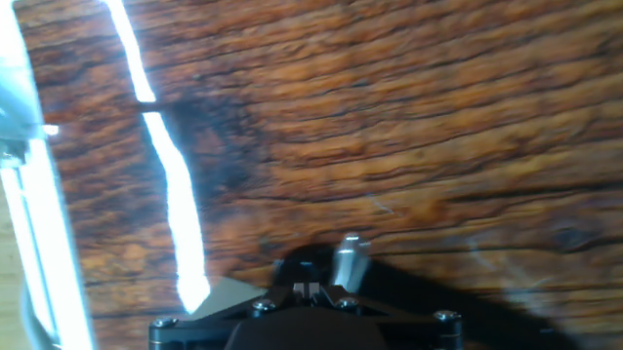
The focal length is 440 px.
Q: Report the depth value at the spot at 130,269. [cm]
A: 46.9 cm
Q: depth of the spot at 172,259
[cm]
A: 46.2 cm
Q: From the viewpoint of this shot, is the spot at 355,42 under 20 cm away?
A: no
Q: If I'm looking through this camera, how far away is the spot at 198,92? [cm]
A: 43.5 cm
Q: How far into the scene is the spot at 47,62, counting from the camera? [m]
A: 0.448 m
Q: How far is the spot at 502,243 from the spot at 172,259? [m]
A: 0.331 m
